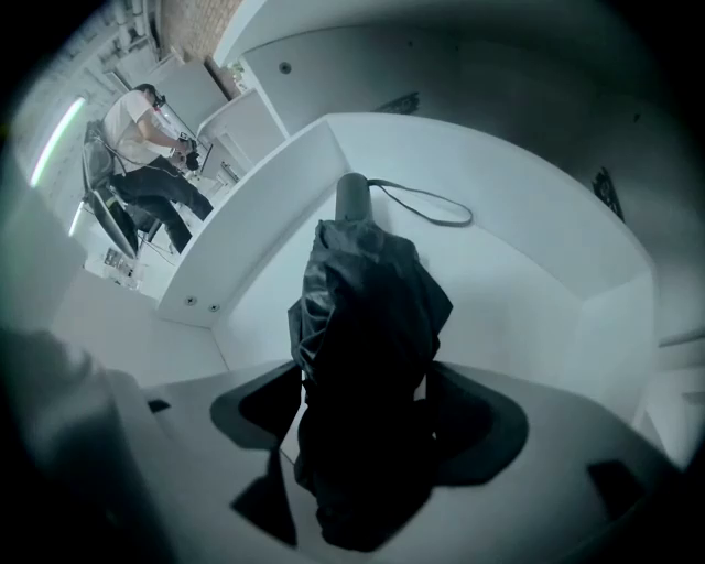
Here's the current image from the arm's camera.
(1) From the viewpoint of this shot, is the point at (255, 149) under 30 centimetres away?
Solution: no
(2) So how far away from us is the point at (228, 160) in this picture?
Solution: Somewhere near 89.9 centimetres.
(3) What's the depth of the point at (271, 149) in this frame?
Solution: Depth: 54.0 centimetres.
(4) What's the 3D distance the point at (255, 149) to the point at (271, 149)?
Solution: Around 7.2 centimetres, point to point.
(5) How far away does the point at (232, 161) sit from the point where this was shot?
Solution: I'd estimate 90.9 centimetres.
